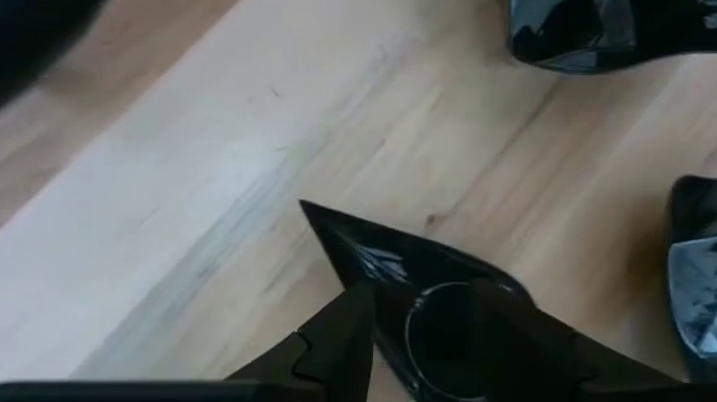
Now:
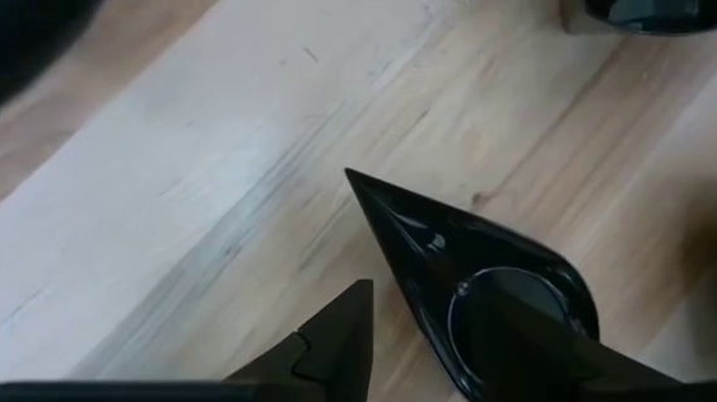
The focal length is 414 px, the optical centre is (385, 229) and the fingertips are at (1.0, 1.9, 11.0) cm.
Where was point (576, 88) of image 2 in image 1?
[523, 116]
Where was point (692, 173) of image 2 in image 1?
[634, 191]
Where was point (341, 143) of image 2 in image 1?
[306, 172]
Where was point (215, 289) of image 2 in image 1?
[192, 306]
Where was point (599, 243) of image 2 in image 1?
[547, 259]
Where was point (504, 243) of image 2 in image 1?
[455, 263]
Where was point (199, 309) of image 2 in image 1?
[178, 324]
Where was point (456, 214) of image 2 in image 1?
[407, 238]
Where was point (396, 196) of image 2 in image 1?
[350, 224]
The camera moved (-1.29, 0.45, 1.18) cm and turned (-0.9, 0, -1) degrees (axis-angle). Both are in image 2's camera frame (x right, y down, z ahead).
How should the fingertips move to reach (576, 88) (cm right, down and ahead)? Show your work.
In image 1: (523, 116)
Lens distortion: small
Corrected for the turn = (523, 116) rotated by (0.9, 0, 1) degrees = (526, 111)
Shift in x = 526 - 576 = -50 px
Pixels from centre = 526 - 385 = 141 px
Depth = (focal length × move right - pixels from centre × move ahead) / shift = (414 × (-1.29) - 141 × 1.18) / (-50) = (-534.06 - 166.38) / (-50) = -700.44 / (-50) = 14.0 cm
Right of the camera = (x - centre x) × depth / focal length = (576 - 385) × 14.0 / 414 = 6.5 cm
Down from the camera = (y - centre y) × depth / focal length = (88 - 229) × 14.0 / 414 = -4.8 cm
Offset = (right, down, depth) - fingertips = (6.5, -4.8, 14.0) - (1.0, 1.9, 11.0) = (5.5, -6.7, 3.0) cm
Between the fingers? no
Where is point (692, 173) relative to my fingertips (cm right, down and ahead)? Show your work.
In image 1: (634, 191)
Lens distortion: small
Corrected for the turn = (634, 191) rotated by (0.9, 0, 1) degrees = (635, 189)
Shift in x = 635 - 692 = -57 px
Pixels from centre = 635 - 385 = 250 px
Depth = (focal length × move right - pixels from centre × move ahead) / shift = (414 × (-1.29) - 250 × 1.18) / (-57) = (-534.06 - 295) / (-57) = -829.06 / (-57) = 14.5 cm
Right of the camera ≈ 10.9 cm
Down from the camera ≈ -2.0 cm
Offset = (right, down, depth) - fingertips = (10.9, -2.0, 14.5) - (1.0, 1.9, 11.0) = (9.9, -3.9, 3.5) cm
Between the fingers? no
